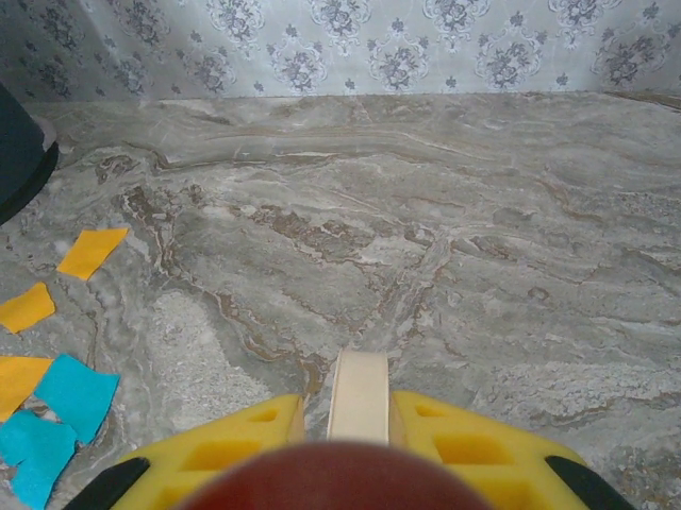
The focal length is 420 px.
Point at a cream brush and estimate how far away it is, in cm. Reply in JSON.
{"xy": [360, 396], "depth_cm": 9.1}
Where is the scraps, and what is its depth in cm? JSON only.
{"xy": [65, 393], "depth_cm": 31.0}
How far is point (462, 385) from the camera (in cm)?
27.8
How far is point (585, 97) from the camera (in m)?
0.441
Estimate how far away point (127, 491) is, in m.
0.057
